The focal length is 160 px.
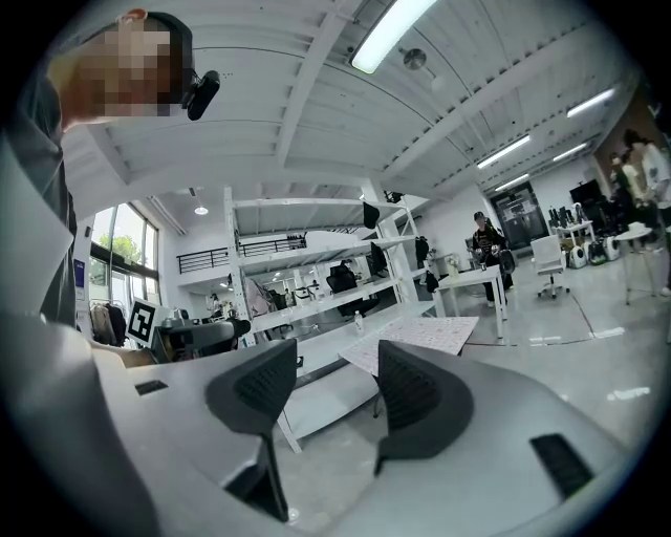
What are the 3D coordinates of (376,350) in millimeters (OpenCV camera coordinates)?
(257, 550, 927)

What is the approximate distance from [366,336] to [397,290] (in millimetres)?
1304

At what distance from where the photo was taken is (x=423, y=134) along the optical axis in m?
1.793

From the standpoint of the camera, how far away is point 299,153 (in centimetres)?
179.9

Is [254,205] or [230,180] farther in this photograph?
[230,180]

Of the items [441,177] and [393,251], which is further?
[441,177]

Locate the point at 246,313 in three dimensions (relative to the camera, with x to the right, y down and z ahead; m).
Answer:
(-0.533, 0.285, 0.846)

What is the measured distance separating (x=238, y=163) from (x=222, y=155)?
0.211 meters

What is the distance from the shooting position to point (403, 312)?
5.492 ft

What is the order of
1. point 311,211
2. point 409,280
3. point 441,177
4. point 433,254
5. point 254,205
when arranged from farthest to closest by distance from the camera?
point 433,254 → point 441,177 → point 409,280 → point 311,211 → point 254,205

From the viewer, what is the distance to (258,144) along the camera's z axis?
1469 millimetres

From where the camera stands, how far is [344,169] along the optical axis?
2.188 m

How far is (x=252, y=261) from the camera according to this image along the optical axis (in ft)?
3.036

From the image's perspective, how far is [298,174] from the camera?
6.167 ft

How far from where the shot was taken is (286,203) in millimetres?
1134

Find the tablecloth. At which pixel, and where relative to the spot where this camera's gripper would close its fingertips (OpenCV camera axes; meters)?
(430, 337), offset (0.595, 0.401, 0.755)

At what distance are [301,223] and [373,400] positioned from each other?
1.786m

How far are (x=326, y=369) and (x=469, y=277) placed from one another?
2063 mm
